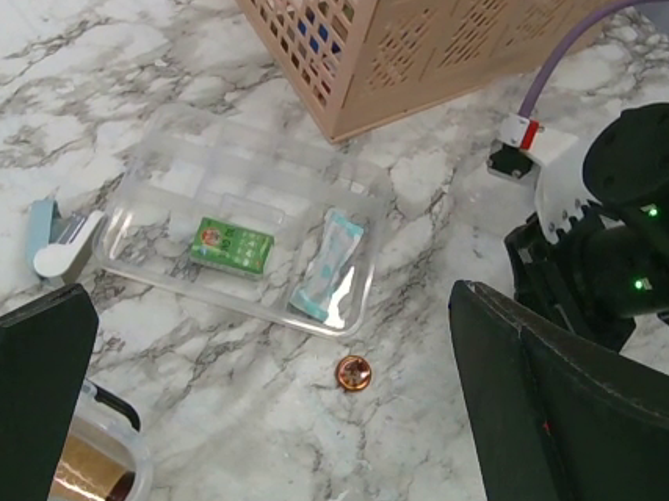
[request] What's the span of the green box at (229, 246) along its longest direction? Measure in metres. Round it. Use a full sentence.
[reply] The maximum extent of the green box at (229, 246) is roughly 0.06 metres.
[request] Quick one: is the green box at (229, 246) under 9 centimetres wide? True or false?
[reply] true
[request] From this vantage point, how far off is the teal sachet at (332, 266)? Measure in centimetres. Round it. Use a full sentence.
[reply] Seen from the camera, the teal sachet at (332, 266) lies at a depth of 48 centimetres.
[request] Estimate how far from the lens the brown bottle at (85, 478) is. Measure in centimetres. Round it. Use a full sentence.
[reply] The camera is separated from the brown bottle at (85, 478) by 35 centimetres.
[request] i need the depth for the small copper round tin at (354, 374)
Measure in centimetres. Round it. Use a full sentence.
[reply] From the viewpoint of this photo, the small copper round tin at (354, 374) is 45 centimetres away.
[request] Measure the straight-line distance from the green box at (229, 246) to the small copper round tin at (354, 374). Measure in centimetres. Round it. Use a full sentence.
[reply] Measured in 3D, the distance from the green box at (229, 246) to the small copper round tin at (354, 374) is 13 centimetres.
